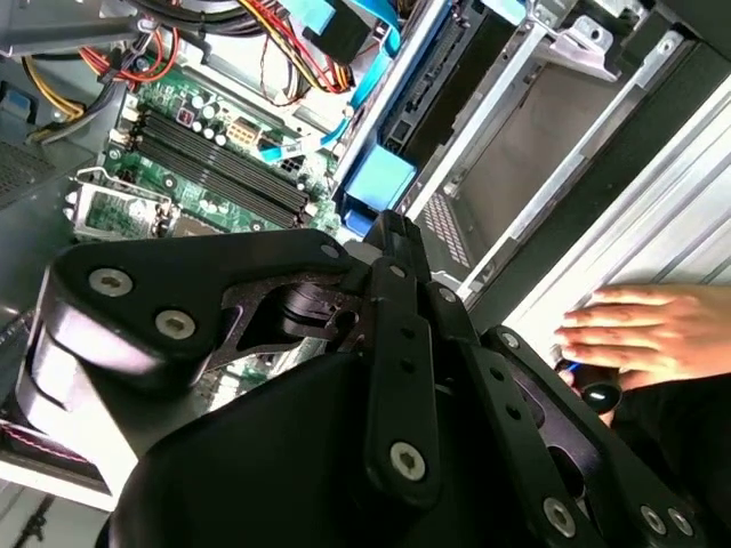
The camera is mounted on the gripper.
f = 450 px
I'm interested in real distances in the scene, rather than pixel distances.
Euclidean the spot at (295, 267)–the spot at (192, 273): 2.5 centimeters
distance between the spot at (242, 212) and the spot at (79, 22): 16.6 centimeters
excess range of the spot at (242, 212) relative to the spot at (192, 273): 28.4 centimeters
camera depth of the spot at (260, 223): 37.1 centimeters
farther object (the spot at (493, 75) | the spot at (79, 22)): The spot at (79, 22)
